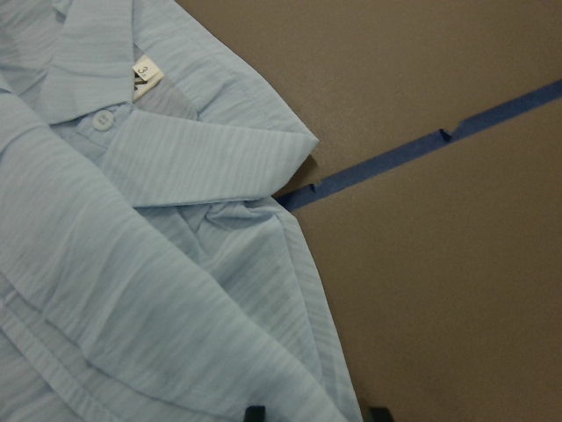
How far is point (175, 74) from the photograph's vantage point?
0.243 meters

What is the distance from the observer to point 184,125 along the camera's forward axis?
22.1 centimetres

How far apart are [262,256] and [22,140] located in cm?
13.5

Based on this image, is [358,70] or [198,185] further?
[358,70]

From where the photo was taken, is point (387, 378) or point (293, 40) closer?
point (387, 378)

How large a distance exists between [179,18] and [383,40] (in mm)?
132

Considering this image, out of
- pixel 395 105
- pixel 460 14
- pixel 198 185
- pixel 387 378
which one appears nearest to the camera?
pixel 387 378

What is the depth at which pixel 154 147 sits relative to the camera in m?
0.216

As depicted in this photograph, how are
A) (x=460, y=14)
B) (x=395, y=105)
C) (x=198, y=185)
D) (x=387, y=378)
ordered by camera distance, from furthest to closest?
(x=460, y=14), (x=395, y=105), (x=198, y=185), (x=387, y=378)

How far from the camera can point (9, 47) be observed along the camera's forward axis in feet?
0.880

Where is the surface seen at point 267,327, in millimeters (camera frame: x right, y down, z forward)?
(-6, 50, 172)

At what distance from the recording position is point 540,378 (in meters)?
0.157

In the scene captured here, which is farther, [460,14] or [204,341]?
[460,14]

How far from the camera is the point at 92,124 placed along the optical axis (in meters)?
0.232

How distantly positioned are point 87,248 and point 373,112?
157 mm

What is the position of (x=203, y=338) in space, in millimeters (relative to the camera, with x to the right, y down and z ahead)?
(-33, 53, 168)

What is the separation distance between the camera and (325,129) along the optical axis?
0.217 meters

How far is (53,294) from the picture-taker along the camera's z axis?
0.576 feet

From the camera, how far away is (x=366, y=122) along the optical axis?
21.7 cm

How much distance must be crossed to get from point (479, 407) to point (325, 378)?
0.060m

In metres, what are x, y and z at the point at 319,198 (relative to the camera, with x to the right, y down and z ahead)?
(0.018, -0.006, 0.199)

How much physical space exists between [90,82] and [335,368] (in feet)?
0.704

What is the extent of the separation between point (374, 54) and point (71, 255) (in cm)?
19.3
